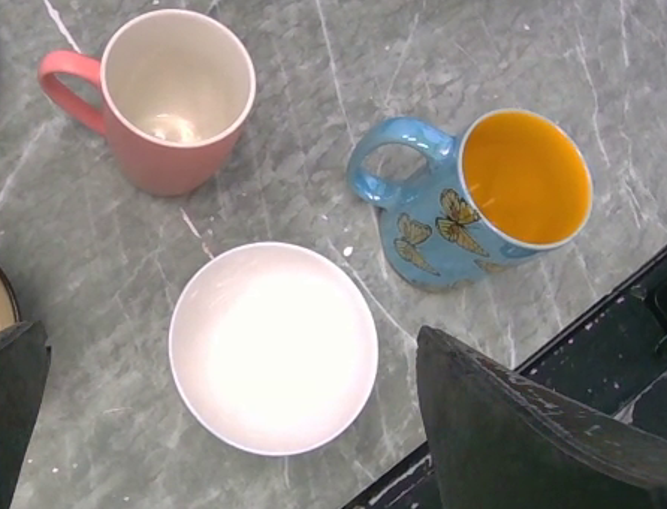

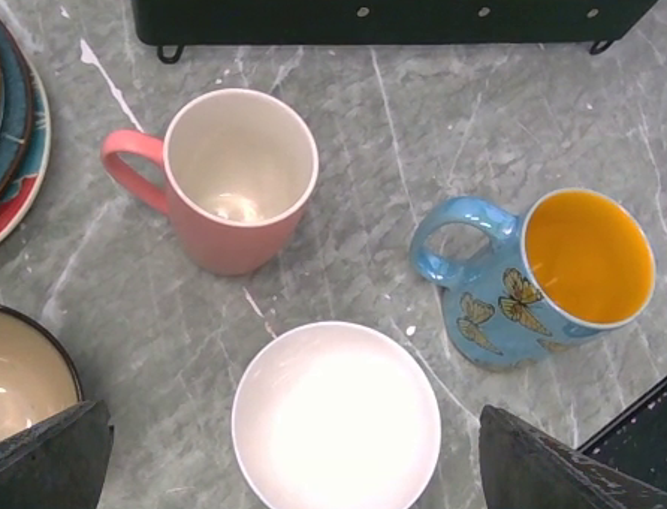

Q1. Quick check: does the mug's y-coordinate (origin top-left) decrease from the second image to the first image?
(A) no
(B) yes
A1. B

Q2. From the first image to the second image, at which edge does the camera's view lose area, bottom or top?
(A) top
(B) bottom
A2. B

